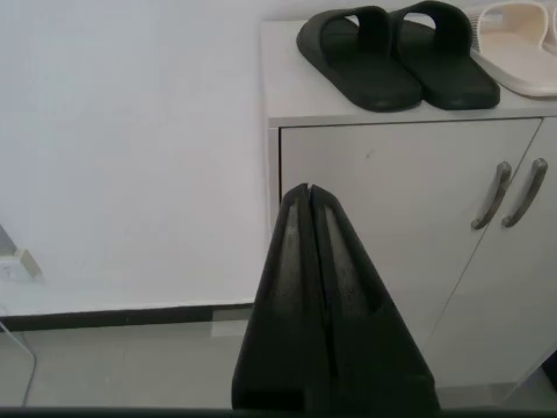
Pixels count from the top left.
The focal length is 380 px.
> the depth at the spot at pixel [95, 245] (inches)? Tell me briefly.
34.1 in or so.
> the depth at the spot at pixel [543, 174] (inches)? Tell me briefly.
16.5 in or so.
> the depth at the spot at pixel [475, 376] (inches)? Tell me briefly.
32.6 in or so.
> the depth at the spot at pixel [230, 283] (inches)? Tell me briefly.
39.4 in or so.
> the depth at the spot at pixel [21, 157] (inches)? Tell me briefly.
27.7 in or so.
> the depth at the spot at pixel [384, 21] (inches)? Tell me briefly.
16.9 in or so.
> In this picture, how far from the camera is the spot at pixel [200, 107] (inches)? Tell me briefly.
It's roughly 26.3 in from the lens.
